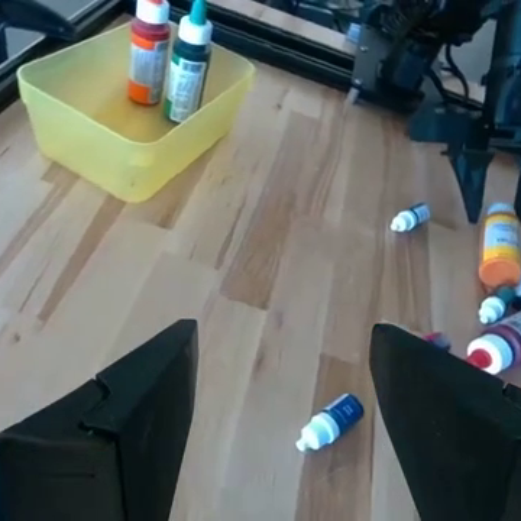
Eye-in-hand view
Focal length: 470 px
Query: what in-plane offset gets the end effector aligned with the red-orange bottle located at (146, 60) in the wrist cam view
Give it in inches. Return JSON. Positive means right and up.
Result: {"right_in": -4.3, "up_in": 3.4}
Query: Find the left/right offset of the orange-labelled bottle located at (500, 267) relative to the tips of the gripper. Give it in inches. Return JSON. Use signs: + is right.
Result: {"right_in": 8.3}
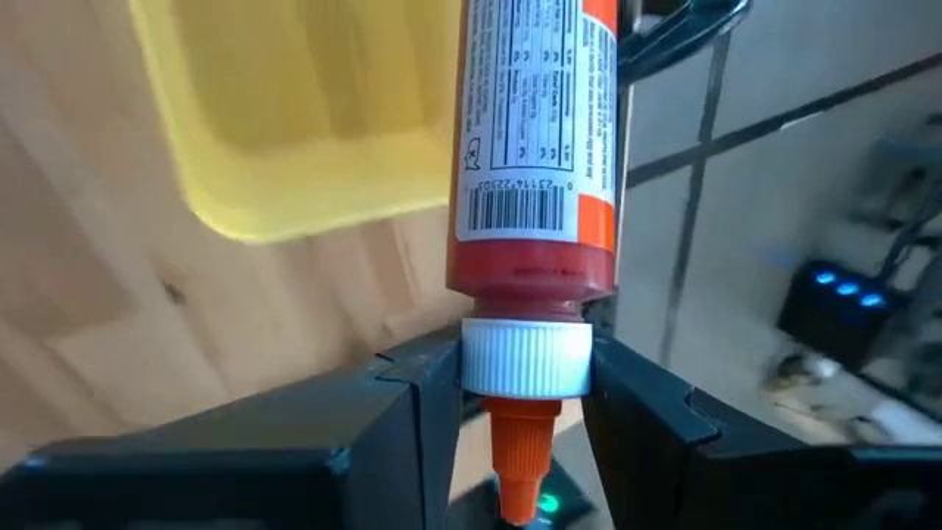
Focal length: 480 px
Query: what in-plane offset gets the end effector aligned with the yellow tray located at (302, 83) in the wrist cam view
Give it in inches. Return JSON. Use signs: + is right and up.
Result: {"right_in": -3.3, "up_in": 2.2}
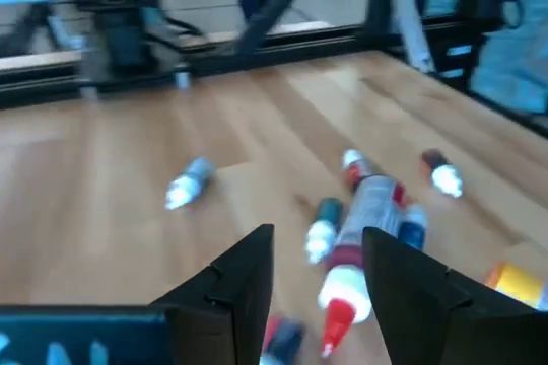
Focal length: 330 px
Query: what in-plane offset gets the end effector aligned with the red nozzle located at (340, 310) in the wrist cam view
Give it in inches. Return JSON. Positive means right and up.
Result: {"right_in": 0.5, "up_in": -2.4}
